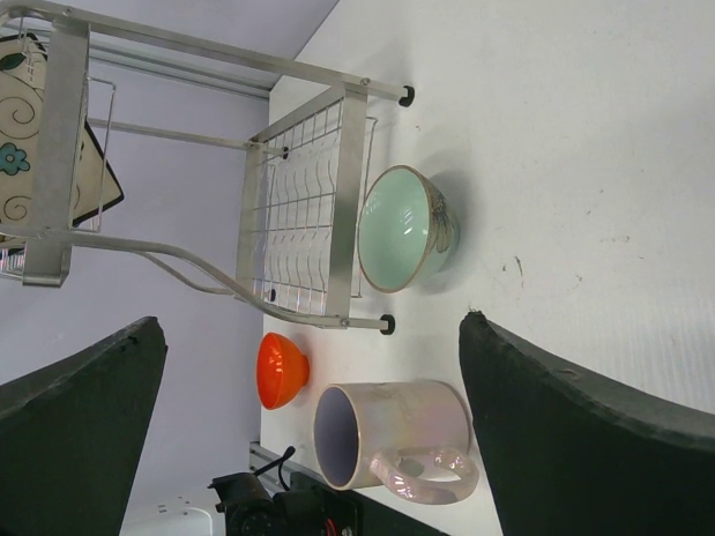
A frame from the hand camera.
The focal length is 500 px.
Q1. Approach-axis distance from fingertips to the bowl at [407, 224], please.
A1. 10.6 inches

Q2. For the bowl at [407, 224], what's the left/right correction for the gripper?
A2. right 3.7 inches

